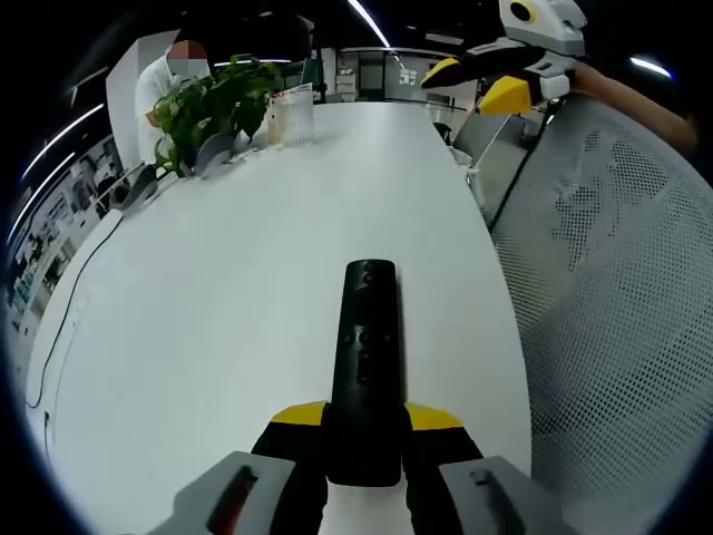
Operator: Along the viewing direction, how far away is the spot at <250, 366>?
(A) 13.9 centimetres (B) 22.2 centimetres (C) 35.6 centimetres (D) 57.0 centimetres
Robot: (A) 13.9 centimetres
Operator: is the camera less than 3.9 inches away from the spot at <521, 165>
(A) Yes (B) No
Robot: (B) No
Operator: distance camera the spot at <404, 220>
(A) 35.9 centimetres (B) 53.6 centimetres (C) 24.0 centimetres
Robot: (C) 24.0 centimetres
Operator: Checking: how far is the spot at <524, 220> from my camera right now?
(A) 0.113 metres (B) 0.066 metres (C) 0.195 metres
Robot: (C) 0.195 metres
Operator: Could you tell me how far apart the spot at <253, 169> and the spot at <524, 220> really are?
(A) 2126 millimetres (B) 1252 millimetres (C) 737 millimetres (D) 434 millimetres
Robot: (D) 434 millimetres
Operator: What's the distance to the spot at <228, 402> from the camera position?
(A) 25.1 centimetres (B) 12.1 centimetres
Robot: (B) 12.1 centimetres
